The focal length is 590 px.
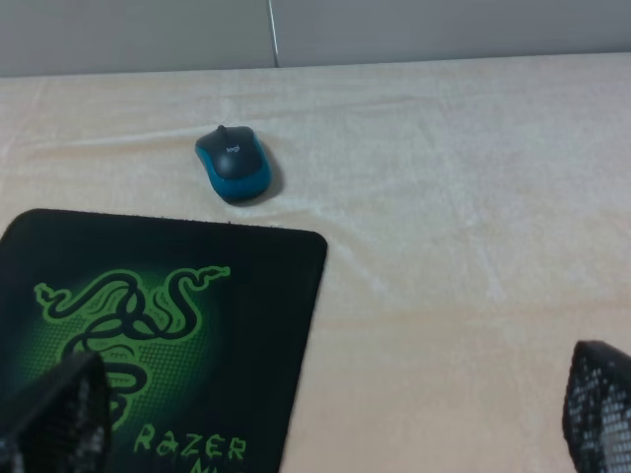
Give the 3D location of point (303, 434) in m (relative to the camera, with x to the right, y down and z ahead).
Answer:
(-0.007, 0.124, 0.384)

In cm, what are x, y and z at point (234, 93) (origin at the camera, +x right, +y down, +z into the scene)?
(-8.5, -15.8, 63.6)

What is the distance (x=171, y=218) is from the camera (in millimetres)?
516

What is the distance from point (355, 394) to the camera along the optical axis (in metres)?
0.40

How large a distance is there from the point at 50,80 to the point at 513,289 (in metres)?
0.54

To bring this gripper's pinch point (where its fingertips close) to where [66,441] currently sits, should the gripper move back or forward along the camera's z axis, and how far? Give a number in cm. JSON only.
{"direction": "back", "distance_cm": 1.9}

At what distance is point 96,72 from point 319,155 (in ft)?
0.96

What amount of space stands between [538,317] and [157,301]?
283 mm

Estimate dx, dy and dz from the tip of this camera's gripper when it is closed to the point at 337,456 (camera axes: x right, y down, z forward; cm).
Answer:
(1.0, 10.4, 25.4)

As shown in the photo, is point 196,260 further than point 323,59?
No

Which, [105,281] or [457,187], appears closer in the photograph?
[105,281]

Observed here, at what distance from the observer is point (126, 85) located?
65.5 cm

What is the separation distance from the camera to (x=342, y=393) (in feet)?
1.31

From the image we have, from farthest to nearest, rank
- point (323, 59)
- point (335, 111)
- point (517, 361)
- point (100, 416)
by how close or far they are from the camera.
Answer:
point (323, 59) → point (335, 111) → point (517, 361) → point (100, 416)

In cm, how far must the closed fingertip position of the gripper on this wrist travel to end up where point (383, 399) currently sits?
29.0

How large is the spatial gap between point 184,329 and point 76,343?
0.08m

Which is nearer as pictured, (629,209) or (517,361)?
(517,361)

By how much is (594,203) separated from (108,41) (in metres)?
0.51

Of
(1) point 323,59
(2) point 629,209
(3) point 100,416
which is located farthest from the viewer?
(1) point 323,59

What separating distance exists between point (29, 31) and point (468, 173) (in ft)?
1.57

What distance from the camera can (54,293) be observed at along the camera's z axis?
466 millimetres

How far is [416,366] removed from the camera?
41.2cm

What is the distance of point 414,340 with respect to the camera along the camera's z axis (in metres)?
0.42

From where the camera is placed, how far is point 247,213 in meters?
0.52

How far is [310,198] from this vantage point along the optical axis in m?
0.52

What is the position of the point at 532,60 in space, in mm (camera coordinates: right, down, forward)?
(235, -193, 644)

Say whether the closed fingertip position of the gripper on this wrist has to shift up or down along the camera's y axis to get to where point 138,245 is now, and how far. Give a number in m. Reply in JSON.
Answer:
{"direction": "up", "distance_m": 0.026}
